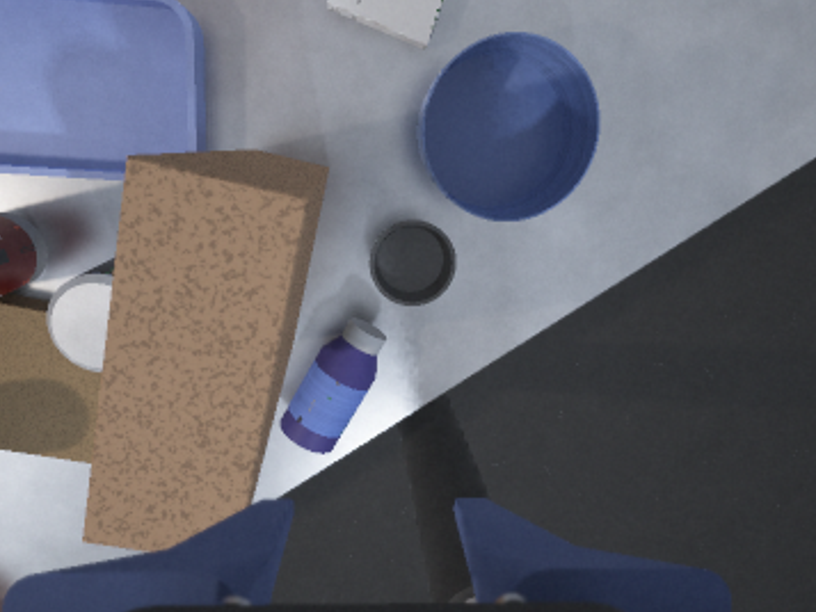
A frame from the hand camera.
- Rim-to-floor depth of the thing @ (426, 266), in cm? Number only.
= 1.6
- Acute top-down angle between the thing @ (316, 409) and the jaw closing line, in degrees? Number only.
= 61
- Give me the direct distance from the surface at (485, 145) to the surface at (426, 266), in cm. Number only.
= 9.4
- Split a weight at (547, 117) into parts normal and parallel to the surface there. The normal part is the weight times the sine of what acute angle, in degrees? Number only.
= 90
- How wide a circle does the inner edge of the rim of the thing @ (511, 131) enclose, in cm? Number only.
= 10.8
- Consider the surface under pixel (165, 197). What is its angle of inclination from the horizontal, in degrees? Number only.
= 0
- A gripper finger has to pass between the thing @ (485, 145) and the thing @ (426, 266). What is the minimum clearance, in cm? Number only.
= 2.0
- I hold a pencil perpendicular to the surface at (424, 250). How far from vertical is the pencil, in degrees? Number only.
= 1
